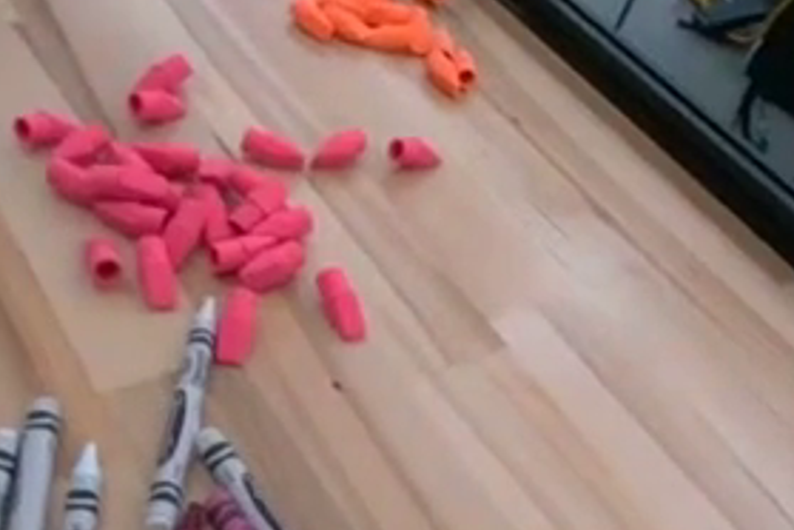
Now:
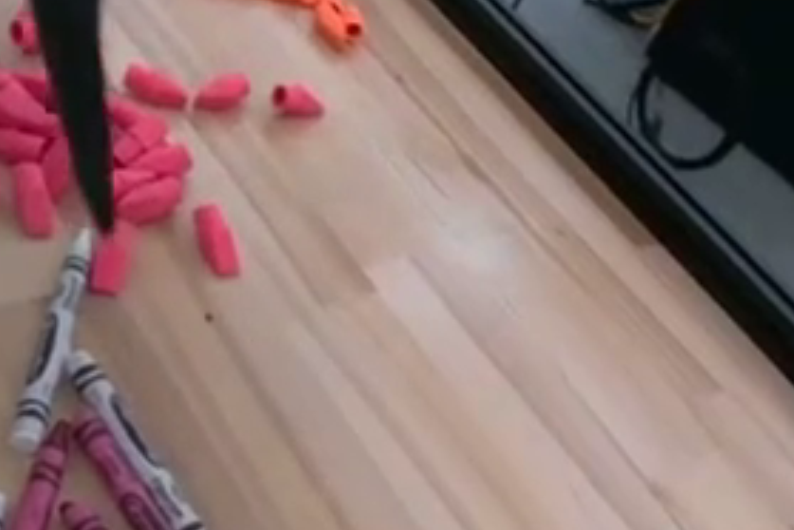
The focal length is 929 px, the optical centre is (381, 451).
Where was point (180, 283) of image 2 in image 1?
[308, 351]
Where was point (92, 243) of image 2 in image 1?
[216, 314]
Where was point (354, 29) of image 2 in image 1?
[467, 76]
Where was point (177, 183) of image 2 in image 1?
[299, 247]
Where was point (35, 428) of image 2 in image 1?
[168, 512]
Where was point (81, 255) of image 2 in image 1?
[205, 326]
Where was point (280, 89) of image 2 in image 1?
[396, 143]
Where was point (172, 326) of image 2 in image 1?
[299, 396]
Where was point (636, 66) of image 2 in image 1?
[738, 87]
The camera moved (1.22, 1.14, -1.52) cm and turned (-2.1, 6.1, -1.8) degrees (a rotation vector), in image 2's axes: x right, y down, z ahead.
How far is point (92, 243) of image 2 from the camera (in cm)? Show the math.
Same point in image 1: (216, 314)
Lens distortion: small
With the camera's turn undone = (216, 314) rotated by (2.1, -6.1, 1.8) degrees = (115, 268)
Shift in y = 268 - 243 = 25 px
Pixels from centre = 268 - 451 = -183 px
Depth = (focal length * move down - pixels from centre * move ahead) / shift = (929 * 1.14 - (-183) * (-1.52)) / 25 = (1059.06 - 278.16) / 25 = 780.9 / 25 = 31.2 cm
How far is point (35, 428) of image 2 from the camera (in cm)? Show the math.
Same point in image 1: (168, 512)
Lens distortion: small
With the camera's turn undone = (168, 512) rotated by (2.1, -6.1, 1.8) degrees = (60, 471)
Shift in y = 471 - 428 = 43 px
Pixels from centre = 471 - 451 = 20 px
Depth = (focal length * move down - pixels from centre * move ahead) / shift = (929 * 1.14 - 20 * (-1.52)) / 43 = (1059.06 - (-30.4)) / 43 = 1089.46 / 43 = 25.3 cm
